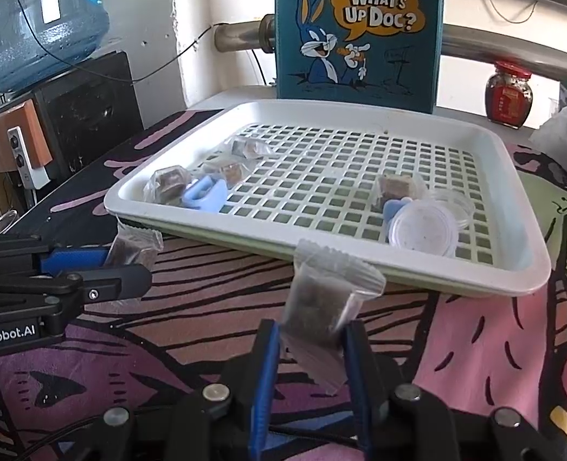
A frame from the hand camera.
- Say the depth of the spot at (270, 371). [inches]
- around 3.5 inches
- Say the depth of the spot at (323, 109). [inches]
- around 14.7 inches
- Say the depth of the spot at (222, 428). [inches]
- around 2.7 inches
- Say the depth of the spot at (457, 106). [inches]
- around 53.7 inches
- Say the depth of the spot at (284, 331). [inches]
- around 4.9 inches
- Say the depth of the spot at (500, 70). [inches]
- around 15.7 inches
